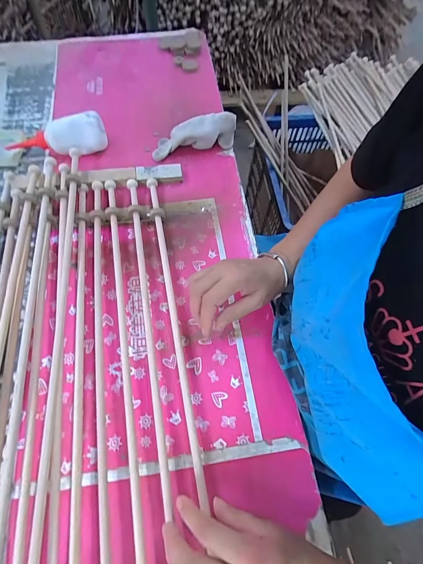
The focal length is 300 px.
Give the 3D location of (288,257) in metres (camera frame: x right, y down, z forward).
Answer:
(0.103, -0.033, 0.399)

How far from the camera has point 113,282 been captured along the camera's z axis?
457mm

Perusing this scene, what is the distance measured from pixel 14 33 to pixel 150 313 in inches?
49.88

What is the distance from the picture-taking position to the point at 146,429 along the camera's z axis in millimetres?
372

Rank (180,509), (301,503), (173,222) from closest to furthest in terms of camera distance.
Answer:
(180,509), (301,503), (173,222)

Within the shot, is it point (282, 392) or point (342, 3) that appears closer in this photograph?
point (282, 392)

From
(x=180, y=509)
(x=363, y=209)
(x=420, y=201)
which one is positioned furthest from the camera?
(x=180, y=509)

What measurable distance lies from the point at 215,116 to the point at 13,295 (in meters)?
0.44

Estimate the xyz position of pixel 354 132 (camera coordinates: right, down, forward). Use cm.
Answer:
(48.7, -50.6, 100.3)

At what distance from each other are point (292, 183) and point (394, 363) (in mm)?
923

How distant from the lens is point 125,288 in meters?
0.45

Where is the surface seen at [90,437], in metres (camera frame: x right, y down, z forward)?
(-0.150, 0.193, 0.367)

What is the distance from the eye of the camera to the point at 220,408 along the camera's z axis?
38.3 cm

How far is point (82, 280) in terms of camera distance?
0.46 m

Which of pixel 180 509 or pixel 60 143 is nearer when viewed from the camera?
pixel 180 509

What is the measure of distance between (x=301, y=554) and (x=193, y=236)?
0.41 m

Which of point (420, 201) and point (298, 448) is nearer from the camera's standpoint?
point (420, 201)

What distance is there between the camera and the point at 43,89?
64.1cm

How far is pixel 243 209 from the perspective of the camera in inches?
20.27

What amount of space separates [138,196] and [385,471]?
497 mm

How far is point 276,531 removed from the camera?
29.1 centimetres

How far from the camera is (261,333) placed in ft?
1.40

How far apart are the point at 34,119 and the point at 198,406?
0.64 metres
